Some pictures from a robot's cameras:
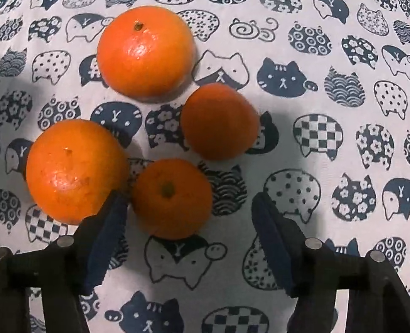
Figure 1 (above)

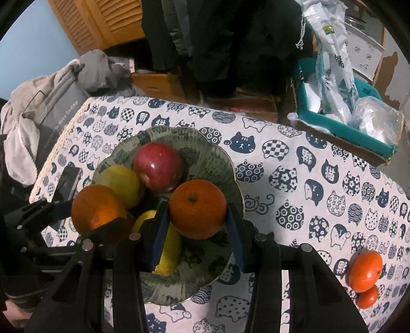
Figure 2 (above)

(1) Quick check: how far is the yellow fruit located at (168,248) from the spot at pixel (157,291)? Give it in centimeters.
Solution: Approximately 9.4cm.
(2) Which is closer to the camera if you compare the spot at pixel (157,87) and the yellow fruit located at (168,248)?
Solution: The yellow fruit located at (168,248), it seems.
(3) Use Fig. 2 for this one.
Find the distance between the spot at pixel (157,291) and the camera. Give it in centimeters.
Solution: Around 16.7cm.
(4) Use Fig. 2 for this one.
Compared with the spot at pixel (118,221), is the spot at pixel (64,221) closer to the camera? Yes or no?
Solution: No.
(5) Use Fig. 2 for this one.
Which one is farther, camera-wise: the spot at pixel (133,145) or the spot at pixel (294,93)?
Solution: The spot at pixel (294,93) is the more distant one.
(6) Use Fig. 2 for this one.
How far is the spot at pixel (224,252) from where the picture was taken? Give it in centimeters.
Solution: Approximately 17.1cm.
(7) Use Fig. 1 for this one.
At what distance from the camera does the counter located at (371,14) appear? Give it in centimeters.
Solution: The depth is 16.1cm.
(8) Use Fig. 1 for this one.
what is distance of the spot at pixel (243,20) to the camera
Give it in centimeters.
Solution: The camera is 17.1cm from the spot at pixel (243,20).
